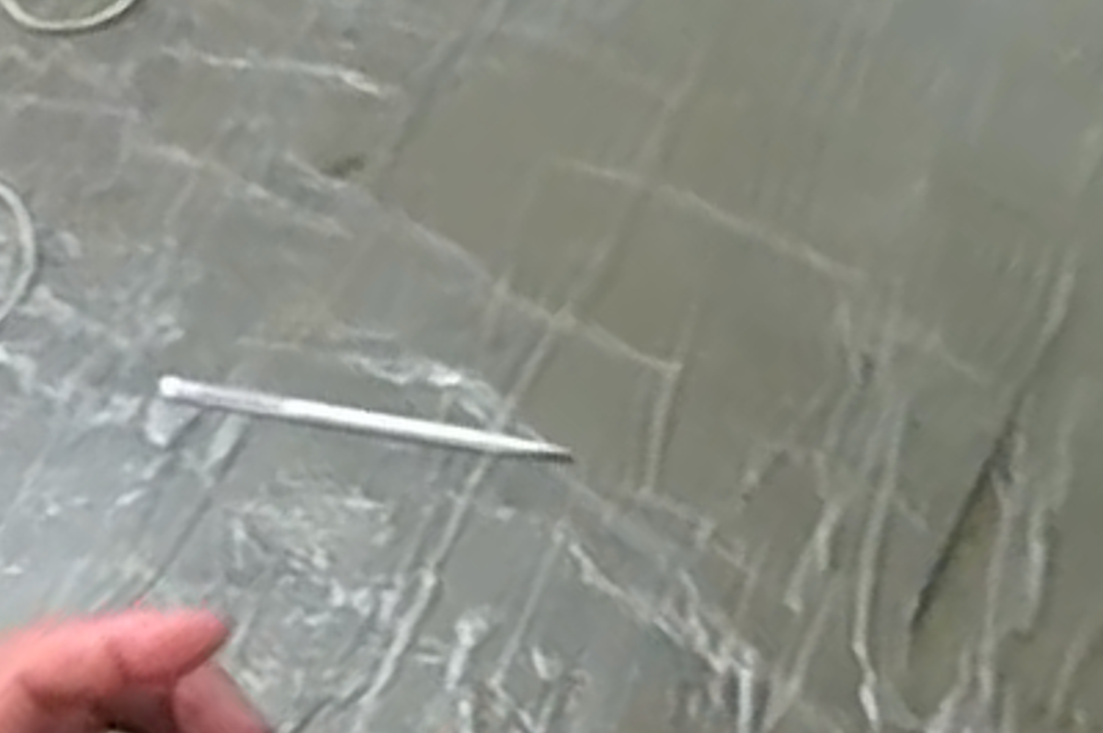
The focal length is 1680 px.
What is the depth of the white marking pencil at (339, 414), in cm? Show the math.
Edges: (157, 388), (570, 458)
Real size across the view ≈ 11.2 cm
Size in the image = √((570 - 157)² + (458 - 388)²) = 419 px
Depth = focal length × real size / size in the image = 1680 × 11.2 / 419 = 44.9 cm
